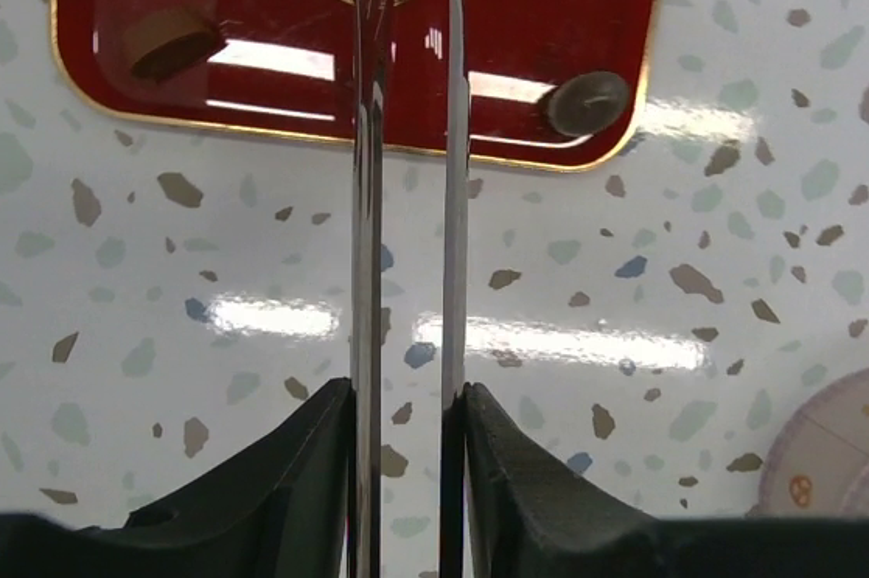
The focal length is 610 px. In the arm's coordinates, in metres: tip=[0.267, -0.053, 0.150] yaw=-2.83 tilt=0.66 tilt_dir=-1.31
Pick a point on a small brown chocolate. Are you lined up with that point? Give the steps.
Small brown chocolate: at (170, 41)
Going straight down, the gripper lands at: (407, 290)
Error right in the picture ≈ -0.091 m
Error up in the picture ≈ 0.104 m
Picture right, in the arm's axes = (cos(yaw), sin(yaw)) = (cos(-2.83), sin(-2.83)) = (-0.952, -0.307)
Picture up, in the arm's axes = (-sin(yaw), cos(yaw)) = (0.307, -0.952)
Move = error right × picture right + error up × picture up = -0.091 × (-0.952, -0.307) + 0.104 × (0.307, -0.952) = (0.119, -0.071) m
Goal = tip + move = (0.267, -0.053) + (0.119, -0.071) = (0.386, -0.124) m
Length of the move = √(0.119² + (-0.071)²) = 0.139 m
Lined up (within 0.02 m)? 0.139 ≥ 0.02, so no
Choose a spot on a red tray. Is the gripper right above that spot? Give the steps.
Red tray: at (560, 10)
Going straight down, the gripper lands at: (407, 290)
Error right in the picture ≈ 0.066 m
Error up in the picture ≈ 0.124 m
Picture right, in the arm's axes = (cos(yaw), sin(yaw)) = (cos(-2.83), sin(-2.83)) = (-0.952, -0.307)
Picture up, in the arm's axes = (-sin(yaw), cos(yaw)) = (0.307, -0.952)
Move = error right × picture right + error up × picture up = 0.066 × (-0.952, -0.307) + 0.124 × (0.307, -0.952) = (-0.025, -0.138) m
Goal = tip + move = (0.267, -0.053) + (-0.025, -0.138) = (0.242, -0.191) m
Length of the move = √((-0.025)² + (-0.138)²) = 0.140 m
Lined up (within 0.02 m)? 0.140 ≥ 0.02, so no
